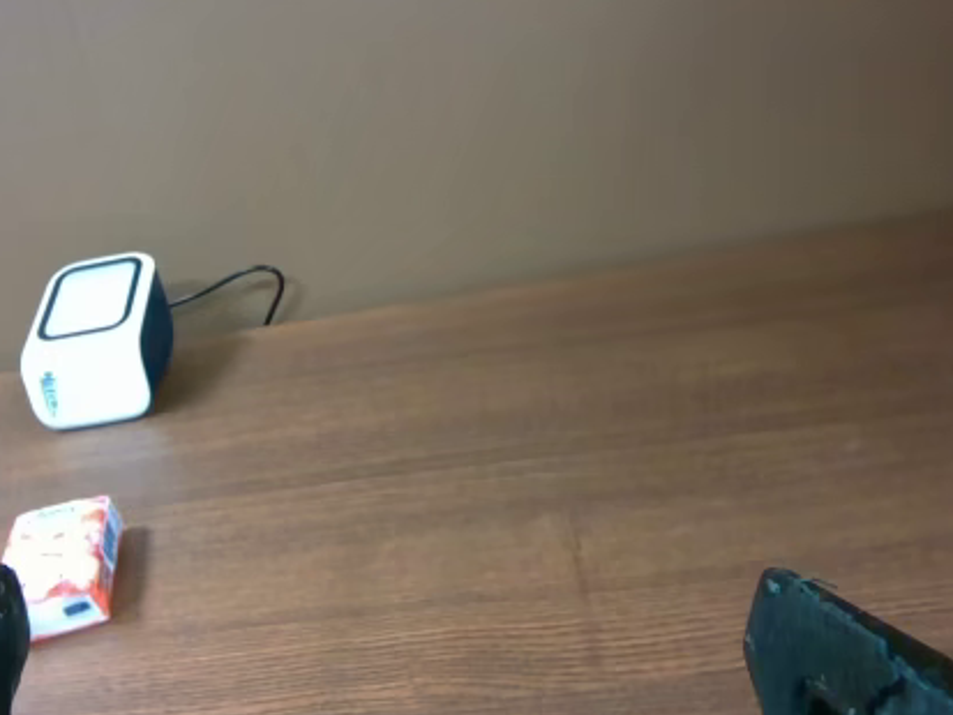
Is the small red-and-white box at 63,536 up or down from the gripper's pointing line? Down
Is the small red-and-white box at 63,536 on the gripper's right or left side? Left
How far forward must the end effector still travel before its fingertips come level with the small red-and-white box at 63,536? 22.8 centimetres
